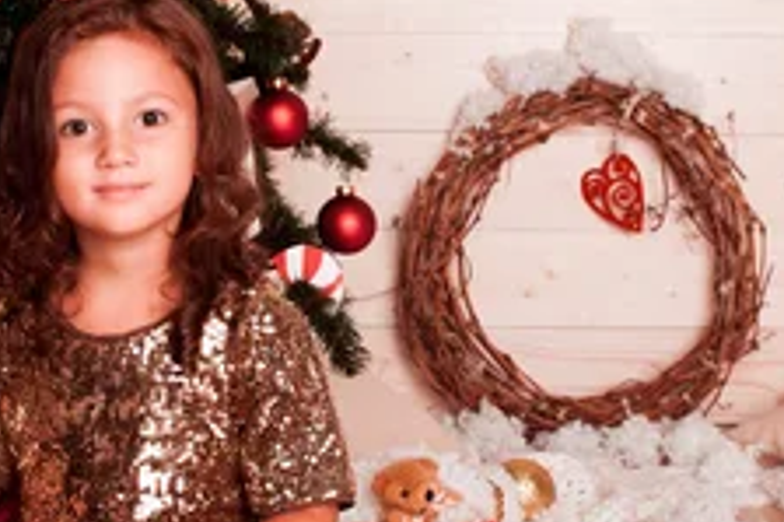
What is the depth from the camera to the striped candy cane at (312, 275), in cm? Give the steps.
Opposite edges: (271, 259), (344, 288)
Physical span across the view ≈ 9.0 cm
Span in pixels = sqrt((344 - 271)^2 + (288 - 259)^2) = 79 px
Focal length ≈ 2080 px
Depth = focal length * physical span / span in pixels = 2080 * 9.0 / 79 = 237.0 cm
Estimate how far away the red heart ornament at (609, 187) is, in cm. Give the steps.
Opposite edges: (615, 149), (616, 229)
Physical span across the view ≈ 11.7 cm
Span in pixels = sqrt((616 - 615)^2 + (229 - 149)^2) = 80 px
Depth = focal length * physical span / span in pixels = 2080 * 11.7 / 80 = 304.2 cm
